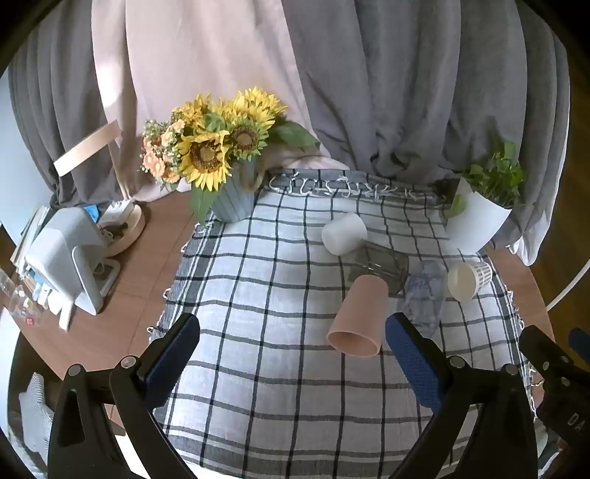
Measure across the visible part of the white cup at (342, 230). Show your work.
True size ≈ 6.3 cm
Opposite edges: (336, 218), (352, 250)
Size in pixels = √((352 - 336)² + (250 - 218)²) = 36 px
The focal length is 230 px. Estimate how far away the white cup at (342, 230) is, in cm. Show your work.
Distance = focal length · true size / size in pixels = 230 · 6.3 / 36 = 40.2 cm
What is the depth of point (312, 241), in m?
0.447
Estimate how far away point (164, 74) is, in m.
0.316
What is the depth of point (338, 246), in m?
0.389
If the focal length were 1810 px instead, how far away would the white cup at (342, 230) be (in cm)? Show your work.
Distance = focal length · true size / size in pixels = 1810 · 6.3 / 36 = 316.8 cm
